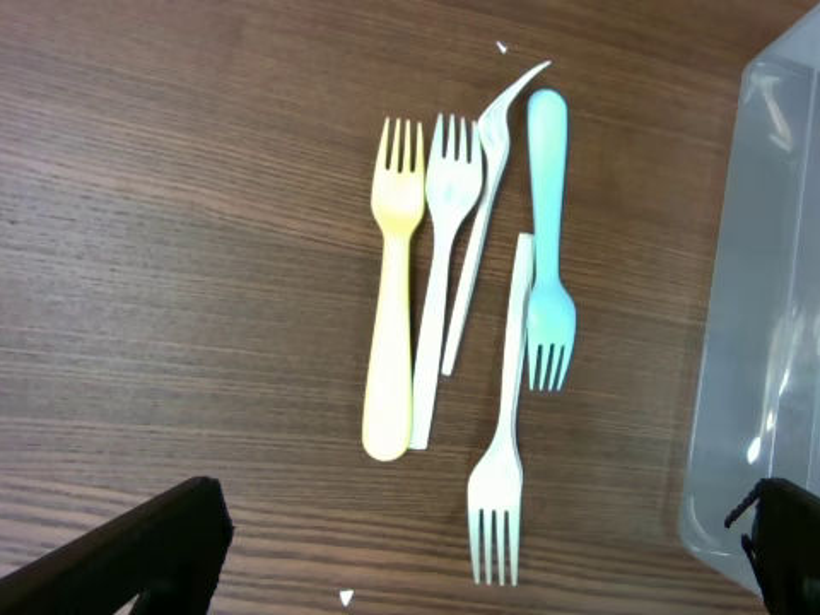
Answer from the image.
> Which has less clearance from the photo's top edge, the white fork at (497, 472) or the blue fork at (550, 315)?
the blue fork
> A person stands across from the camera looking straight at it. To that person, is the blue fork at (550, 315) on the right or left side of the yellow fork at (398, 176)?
left
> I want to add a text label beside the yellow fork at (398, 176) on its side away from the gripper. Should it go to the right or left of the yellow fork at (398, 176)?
left
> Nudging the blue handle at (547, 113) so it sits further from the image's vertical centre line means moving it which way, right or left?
right
